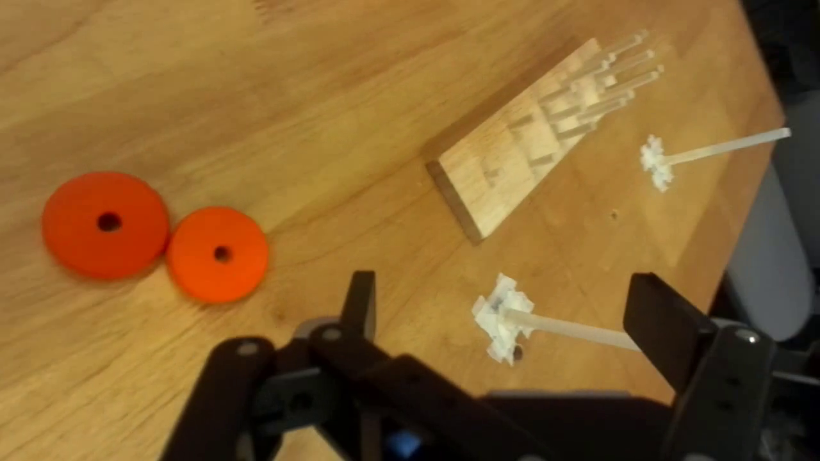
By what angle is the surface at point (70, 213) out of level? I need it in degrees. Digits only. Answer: 1
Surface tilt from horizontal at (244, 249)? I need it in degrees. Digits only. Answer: 2
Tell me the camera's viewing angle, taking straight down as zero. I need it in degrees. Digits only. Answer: 38
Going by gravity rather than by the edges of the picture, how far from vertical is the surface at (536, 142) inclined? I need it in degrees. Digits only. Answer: 89
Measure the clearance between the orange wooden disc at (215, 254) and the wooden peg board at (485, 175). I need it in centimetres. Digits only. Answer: 10.4
